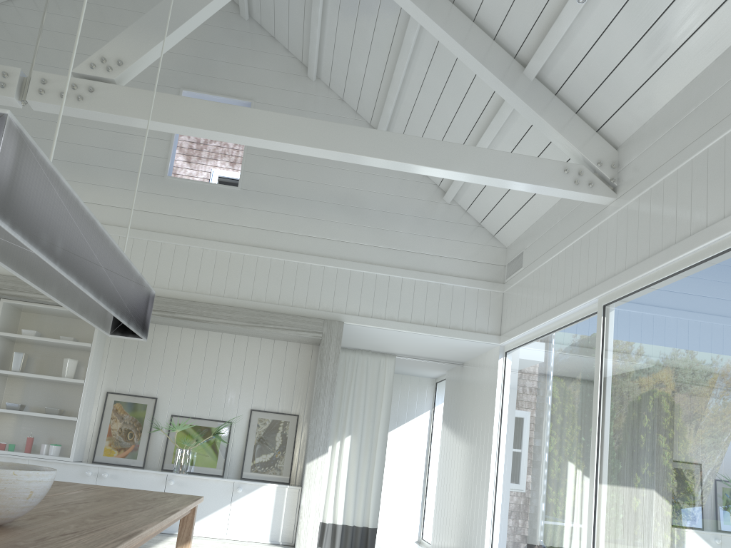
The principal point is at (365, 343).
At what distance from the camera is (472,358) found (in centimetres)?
747

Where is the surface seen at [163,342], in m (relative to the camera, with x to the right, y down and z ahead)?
(-2.06, 0.00, 6.44)

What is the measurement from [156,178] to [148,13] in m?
2.33

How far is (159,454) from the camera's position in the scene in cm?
626

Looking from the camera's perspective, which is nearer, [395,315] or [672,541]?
[672,541]

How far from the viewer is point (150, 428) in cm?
625

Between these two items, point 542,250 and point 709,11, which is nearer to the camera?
point 709,11

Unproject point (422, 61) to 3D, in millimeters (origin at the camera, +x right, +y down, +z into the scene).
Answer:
(478, -2378, 5304)

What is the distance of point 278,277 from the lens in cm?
636

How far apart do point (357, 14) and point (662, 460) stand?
4.37 meters

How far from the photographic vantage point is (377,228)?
658 centimetres

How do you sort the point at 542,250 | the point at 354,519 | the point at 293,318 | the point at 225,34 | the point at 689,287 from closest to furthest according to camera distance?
1. the point at 689,287
2. the point at 542,250
3. the point at 293,318
4. the point at 225,34
5. the point at 354,519

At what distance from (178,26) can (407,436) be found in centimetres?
653

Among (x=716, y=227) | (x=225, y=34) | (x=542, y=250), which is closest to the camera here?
(x=716, y=227)

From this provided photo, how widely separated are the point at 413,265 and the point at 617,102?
9.07ft

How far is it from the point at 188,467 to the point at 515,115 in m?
4.30

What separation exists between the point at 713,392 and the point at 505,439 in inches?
124

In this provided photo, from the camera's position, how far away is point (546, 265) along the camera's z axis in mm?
5551

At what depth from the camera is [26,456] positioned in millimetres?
5822

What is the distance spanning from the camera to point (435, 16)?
4.47 meters

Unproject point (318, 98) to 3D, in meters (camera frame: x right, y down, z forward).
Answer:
(-0.51, -2.62, 6.74)

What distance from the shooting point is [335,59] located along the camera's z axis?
6248 mm

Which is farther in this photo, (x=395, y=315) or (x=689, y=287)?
(x=395, y=315)
